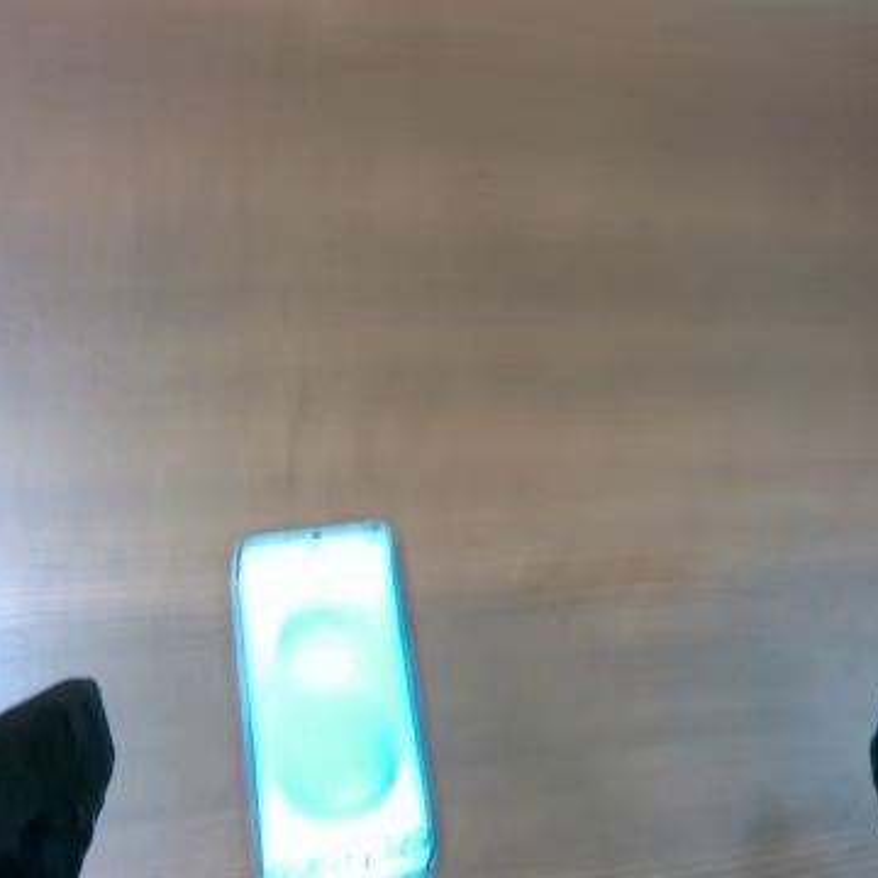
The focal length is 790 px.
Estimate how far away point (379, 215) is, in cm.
42.6
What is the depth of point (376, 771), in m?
0.334
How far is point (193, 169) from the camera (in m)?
0.410
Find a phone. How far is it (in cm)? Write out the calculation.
Position in the image: (328, 667)
Opposite edges: (245, 715), (415, 695)
Apparent size = √((415 - 245)² + (715 - 695)²) = 171 px
Actual size ≈ 7.2 cm
Distance = focal length · actual size / apparent size = 790 · 7.2 / 171 = 33.3 cm
